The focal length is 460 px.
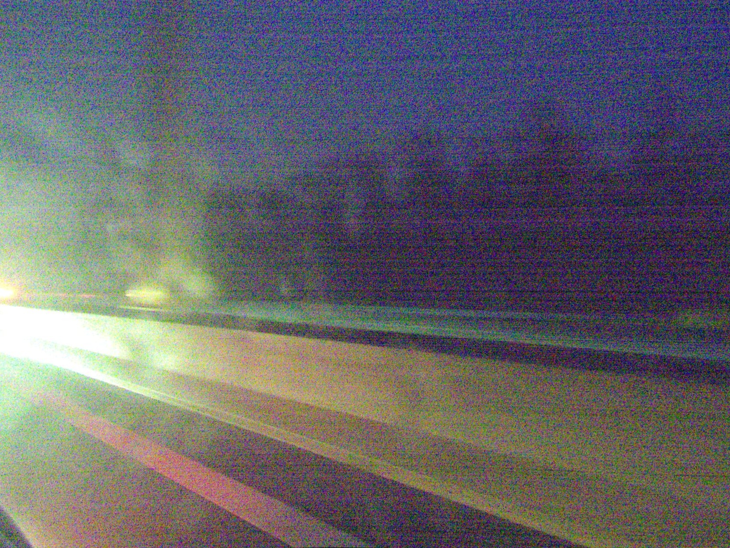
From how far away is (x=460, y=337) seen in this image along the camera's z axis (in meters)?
5.36

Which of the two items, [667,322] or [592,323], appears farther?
[592,323]

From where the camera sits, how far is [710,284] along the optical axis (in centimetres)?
4365

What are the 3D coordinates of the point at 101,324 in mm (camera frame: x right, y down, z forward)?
(-4271, 792, 7158)

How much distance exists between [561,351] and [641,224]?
5245 centimetres

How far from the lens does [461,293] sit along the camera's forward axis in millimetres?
32787

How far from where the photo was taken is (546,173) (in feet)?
162

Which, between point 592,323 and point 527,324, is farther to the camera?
point 527,324

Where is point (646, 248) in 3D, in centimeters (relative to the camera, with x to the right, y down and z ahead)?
(2914, -260, 4898)

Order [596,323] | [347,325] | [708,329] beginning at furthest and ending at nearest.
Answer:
[596,323] > [708,329] > [347,325]

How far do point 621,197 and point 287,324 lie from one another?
1986 inches

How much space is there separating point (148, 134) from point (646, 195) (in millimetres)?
56188

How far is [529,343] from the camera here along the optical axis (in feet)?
15.8

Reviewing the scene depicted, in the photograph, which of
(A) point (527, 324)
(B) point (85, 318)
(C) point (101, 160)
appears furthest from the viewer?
(A) point (527, 324)

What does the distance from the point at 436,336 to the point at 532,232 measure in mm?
49923

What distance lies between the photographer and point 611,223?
66725 mm

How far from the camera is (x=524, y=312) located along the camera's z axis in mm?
21509

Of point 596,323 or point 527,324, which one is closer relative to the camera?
point 596,323

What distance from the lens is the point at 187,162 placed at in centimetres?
178

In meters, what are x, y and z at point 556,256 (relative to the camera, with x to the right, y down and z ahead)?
(21.12, -1.83, 51.68)

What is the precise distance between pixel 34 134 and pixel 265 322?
5.34 m

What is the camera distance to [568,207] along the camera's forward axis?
4839 cm

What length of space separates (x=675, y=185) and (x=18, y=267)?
71.6 meters
